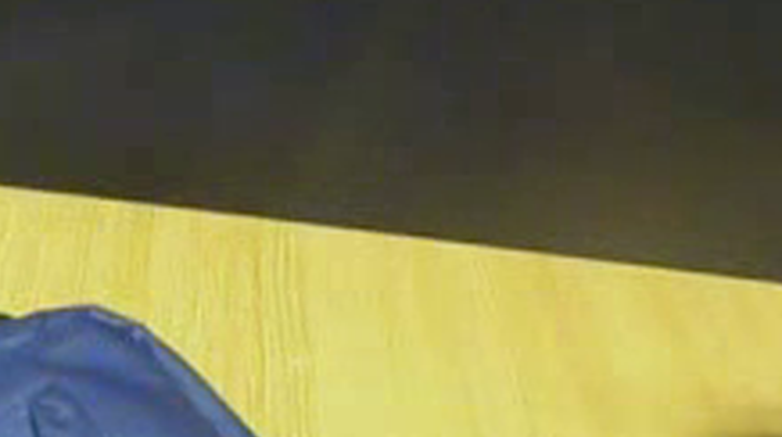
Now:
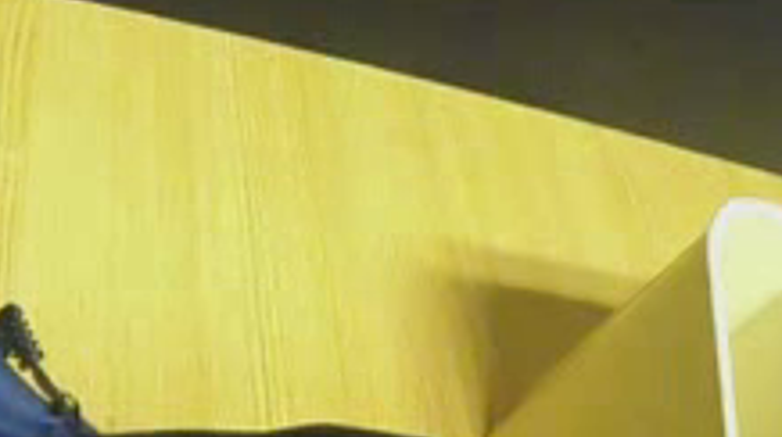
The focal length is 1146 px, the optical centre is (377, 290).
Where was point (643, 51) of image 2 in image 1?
out of view
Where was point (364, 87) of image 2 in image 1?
[614, 271]
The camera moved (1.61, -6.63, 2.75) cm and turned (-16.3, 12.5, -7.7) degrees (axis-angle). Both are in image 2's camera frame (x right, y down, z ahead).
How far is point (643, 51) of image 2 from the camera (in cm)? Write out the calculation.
In image 1: out of view, so can't triangulate
Estimated depth ≈ 64.3 cm
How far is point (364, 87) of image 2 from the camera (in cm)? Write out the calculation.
In image 1: (614, 271)
Lens distortion: too large to triangulate
Estimated depth ≈ 63.7 cm
